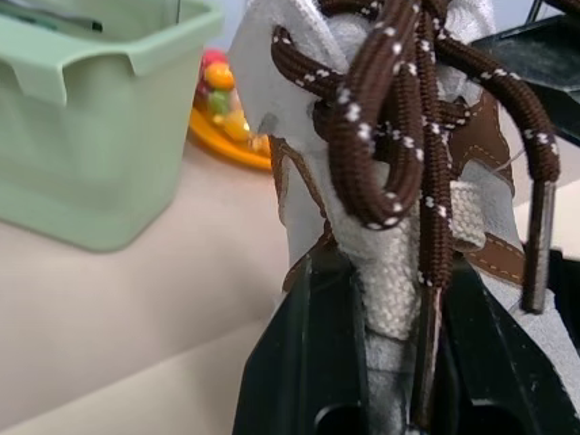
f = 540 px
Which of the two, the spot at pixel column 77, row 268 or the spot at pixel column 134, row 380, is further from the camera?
It would be the spot at pixel column 77, row 268.

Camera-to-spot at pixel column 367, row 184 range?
Roughly 0.060 meters.

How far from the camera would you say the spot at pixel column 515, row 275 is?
0.097 meters.

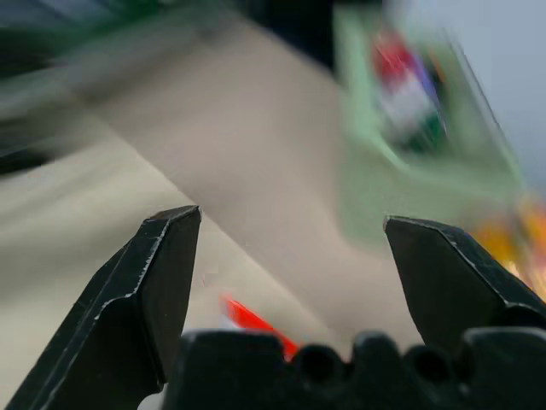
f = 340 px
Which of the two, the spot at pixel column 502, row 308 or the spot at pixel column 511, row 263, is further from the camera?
It would be the spot at pixel column 511, row 263.

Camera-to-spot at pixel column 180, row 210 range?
Roughly 0.095 meters.

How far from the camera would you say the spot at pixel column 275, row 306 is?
0.314 meters.

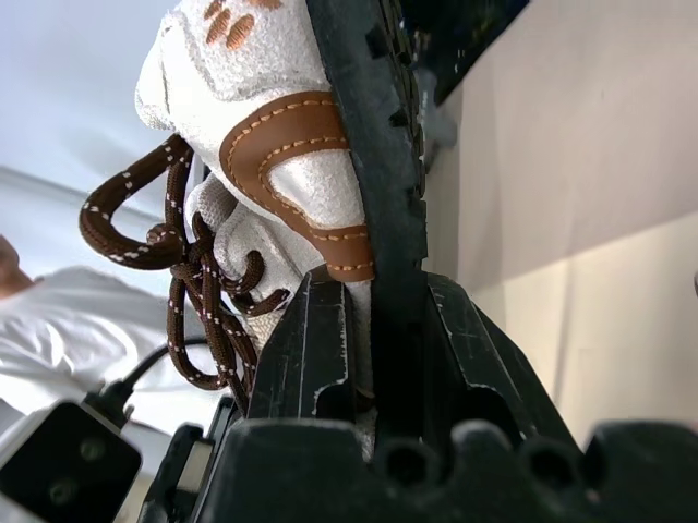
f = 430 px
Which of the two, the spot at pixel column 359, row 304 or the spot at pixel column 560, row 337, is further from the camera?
It would be the spot at pixel column 560, row 337.

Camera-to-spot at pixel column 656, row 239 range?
Roughly 0.253 meters.

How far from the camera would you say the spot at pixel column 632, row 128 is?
0.302 meters.

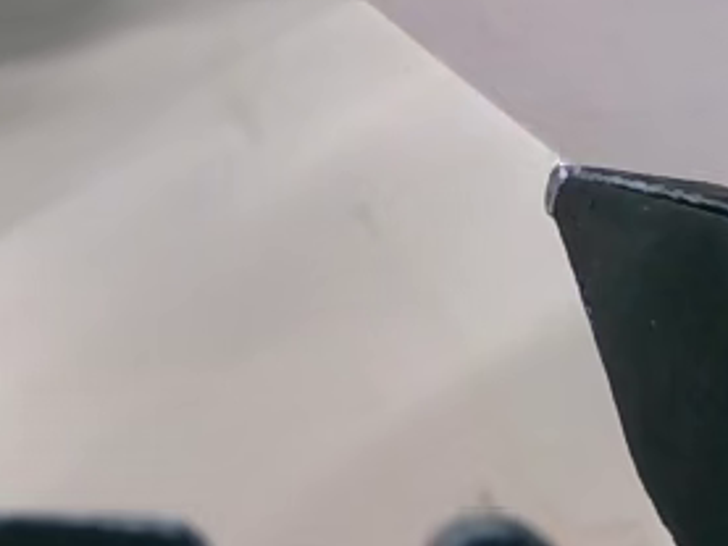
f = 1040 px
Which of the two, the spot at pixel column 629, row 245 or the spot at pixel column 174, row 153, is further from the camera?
It would be the spot at pixel column 174, row 153.

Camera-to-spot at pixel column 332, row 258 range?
Roughly 0.282 meters.

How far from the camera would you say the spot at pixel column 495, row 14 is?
0.383 meters.

